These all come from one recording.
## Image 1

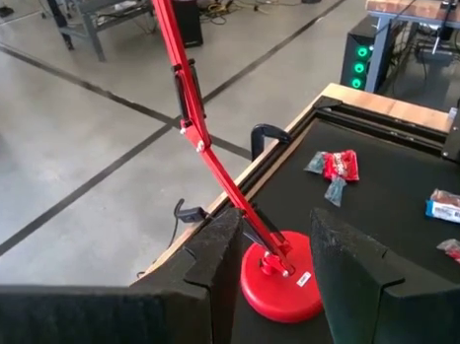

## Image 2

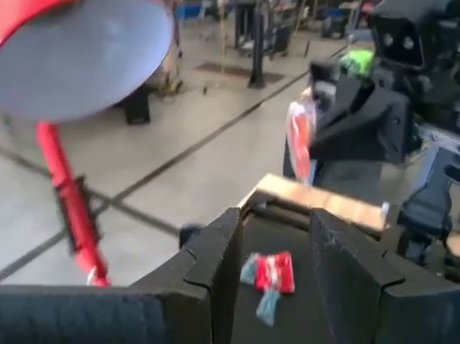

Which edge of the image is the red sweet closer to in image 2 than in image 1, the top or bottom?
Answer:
bottom
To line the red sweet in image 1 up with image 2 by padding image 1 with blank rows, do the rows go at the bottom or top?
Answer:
top
